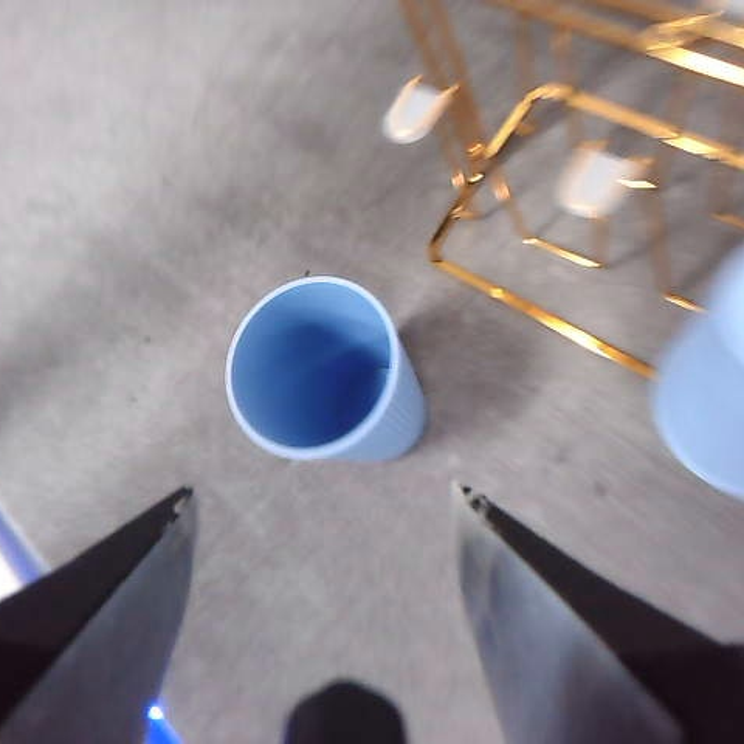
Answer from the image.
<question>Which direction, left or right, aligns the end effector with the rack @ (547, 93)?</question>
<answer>Right</answer>
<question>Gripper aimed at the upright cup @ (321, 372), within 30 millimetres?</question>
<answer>No</answer>
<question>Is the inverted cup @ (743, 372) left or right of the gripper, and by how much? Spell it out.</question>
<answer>Right: one hundred twenty-six millimetres</answer>
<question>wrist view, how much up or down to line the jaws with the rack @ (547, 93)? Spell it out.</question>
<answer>Up: seventy-four millimetres</answer>
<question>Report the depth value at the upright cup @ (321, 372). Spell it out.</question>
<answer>Three hundred eighty-five millimetres</answer>
